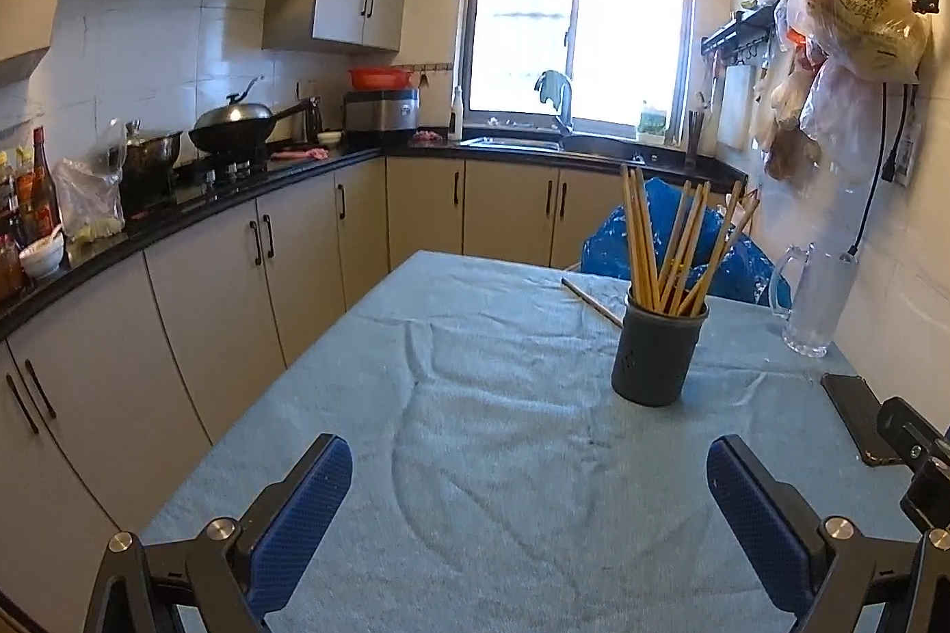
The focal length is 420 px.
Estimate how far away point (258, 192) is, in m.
0.94
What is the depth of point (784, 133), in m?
0.91
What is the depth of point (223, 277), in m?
0.87
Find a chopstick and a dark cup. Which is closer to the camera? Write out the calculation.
Chopstick: pixel (565, 281), depth ~ 62.9 cm
Dark cup: pixel (656, 345), depth ~ 36.9 cm
Compare the depths: 36.9 < 62.9
Answer: dark cup
